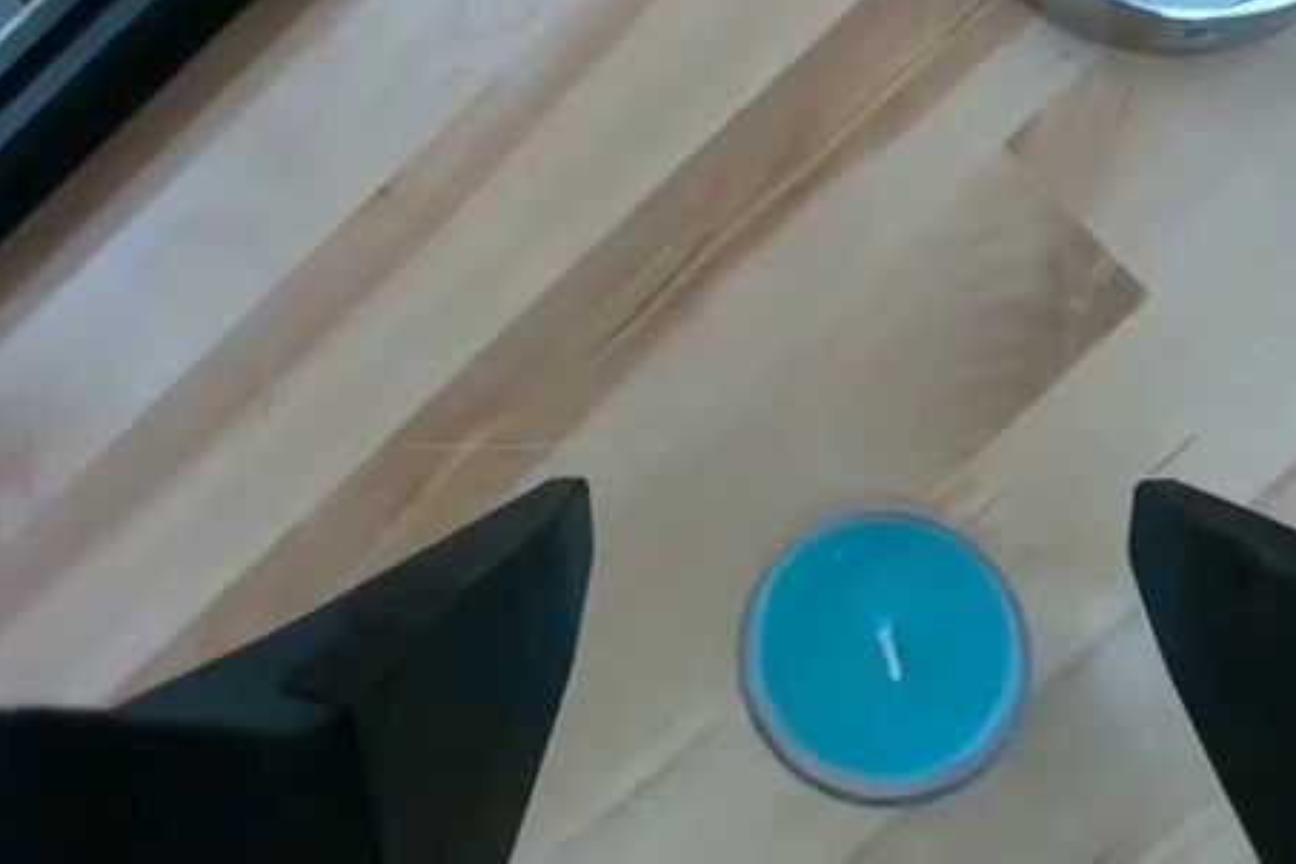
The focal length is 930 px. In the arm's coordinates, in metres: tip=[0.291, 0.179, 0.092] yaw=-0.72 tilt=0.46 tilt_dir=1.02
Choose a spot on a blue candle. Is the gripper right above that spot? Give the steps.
Blue candle: at (882, 633)
Where the gripper would land: (865, 490)
Error right in the image ≈ 0.004 m
Error up in the image ≈ -0.024 m
Image right, in the arm's axes = (cos(yaw), sin(yaw)) = (cos(-0.72), sin(-0.72)) = (0.752, -0.659)
Image up, in the arm's axes = (-sin(yaw), cos(yaw)) = (0.659, 0.752)
Move = error right * image right + error up * image up = 0.004 * (0.752, -0.659) + (-0.024) * (0.659, 0.752) = (-0.013, -0.021) m
Target = tip + move = (0.291, 0.179) + (-0.013, -0.021) = (0.278, 0.158) m
Distance to move = sqrt((-0.013)^2 + (-0.021)^2) = 0.025 m
Lined up (within 0.02 m)? 0.025 >= 0.02, so no
